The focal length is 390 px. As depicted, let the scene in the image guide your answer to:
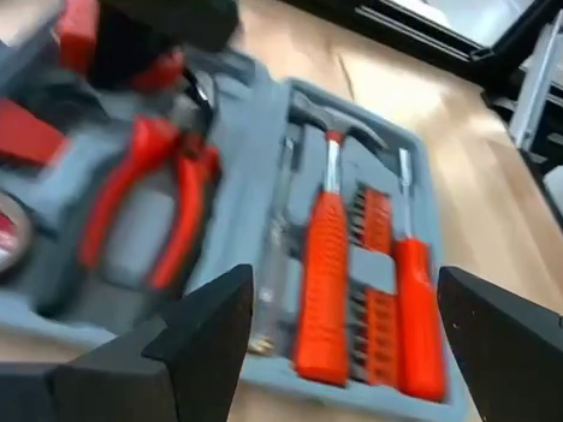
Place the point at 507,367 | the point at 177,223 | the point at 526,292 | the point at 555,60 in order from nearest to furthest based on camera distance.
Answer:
the point at 507,367
the point at 177,223
the point at 526,292
the point at 555,60

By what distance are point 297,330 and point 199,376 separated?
11.0cm

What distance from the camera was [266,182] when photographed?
0.679ft

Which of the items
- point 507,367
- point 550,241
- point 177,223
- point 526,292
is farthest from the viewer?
point 550,241

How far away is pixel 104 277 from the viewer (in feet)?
0.529

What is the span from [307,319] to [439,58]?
39.7 centimetres

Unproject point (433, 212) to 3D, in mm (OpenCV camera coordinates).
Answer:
(101, 1, 252)

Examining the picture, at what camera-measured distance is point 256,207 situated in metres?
0.196

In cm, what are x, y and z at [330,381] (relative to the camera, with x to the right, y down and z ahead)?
(2.1, 7.2, 16.3)

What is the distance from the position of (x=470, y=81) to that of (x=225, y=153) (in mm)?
396

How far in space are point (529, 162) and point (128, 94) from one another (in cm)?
40.8

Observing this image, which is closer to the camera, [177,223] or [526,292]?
[177,223]

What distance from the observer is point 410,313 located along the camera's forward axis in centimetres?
19.8

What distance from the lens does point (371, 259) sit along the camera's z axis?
0.210 m

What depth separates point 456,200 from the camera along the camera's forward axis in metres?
0.314

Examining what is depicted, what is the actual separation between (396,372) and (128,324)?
12.1cm

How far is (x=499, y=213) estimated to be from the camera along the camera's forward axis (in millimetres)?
329

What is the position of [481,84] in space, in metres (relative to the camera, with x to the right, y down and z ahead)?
(0.253, -0.159, 0.473)

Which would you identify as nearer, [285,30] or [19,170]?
[19,170]

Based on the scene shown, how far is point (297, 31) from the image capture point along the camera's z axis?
36.3 centimetres

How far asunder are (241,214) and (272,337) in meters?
0.060

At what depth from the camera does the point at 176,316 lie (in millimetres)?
75

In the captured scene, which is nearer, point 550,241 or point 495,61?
point 550,241
